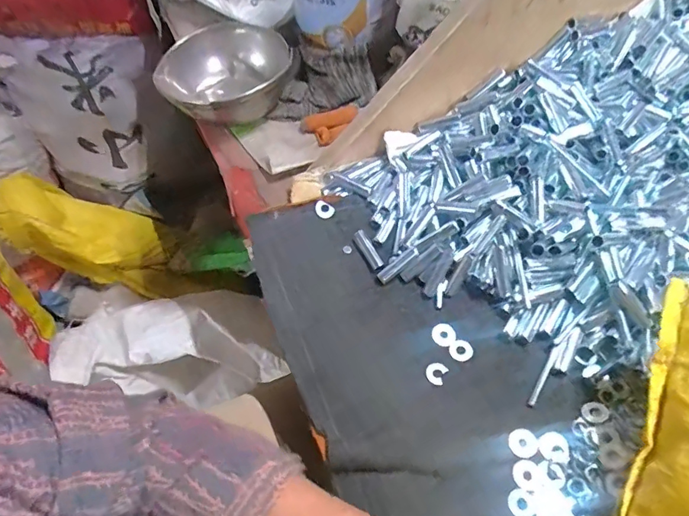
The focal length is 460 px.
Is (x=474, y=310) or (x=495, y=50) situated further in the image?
(x=495, y=50)

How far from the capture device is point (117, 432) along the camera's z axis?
0.267 m

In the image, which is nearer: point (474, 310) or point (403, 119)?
point (474, 310)

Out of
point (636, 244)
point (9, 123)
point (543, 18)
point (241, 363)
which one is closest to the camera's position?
point (636, 244)

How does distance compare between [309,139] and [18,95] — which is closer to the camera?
[309,139]

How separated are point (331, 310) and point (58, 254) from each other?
2.194ft

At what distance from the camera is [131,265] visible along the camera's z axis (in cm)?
88.0

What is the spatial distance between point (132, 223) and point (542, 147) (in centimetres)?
77.5

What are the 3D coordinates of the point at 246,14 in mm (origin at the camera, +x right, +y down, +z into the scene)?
(-144, -359, 674)

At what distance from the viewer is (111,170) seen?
0.904m

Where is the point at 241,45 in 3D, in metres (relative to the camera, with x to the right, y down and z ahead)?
(-0.131, -0.269, 0.580)

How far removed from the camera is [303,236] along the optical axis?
0.434m

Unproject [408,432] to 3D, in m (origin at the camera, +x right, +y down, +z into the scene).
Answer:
(0.047, 0.129, 0.339)

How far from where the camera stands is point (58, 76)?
28.43 inches

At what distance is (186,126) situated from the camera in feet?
2.776

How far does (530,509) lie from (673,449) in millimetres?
106

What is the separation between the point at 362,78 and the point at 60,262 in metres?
0.659

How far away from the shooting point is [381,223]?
0.450m

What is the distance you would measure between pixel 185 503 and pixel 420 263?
10.28 inches

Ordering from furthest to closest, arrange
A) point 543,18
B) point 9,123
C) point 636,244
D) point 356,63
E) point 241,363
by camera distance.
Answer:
1. point 9,123
2. point 241,363
3. point 356,63
4. point 543,18
5. point 636,244

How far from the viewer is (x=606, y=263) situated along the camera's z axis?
383 millimetres

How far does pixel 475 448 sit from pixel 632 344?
0.490 ft

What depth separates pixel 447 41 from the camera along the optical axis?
0.414 meters
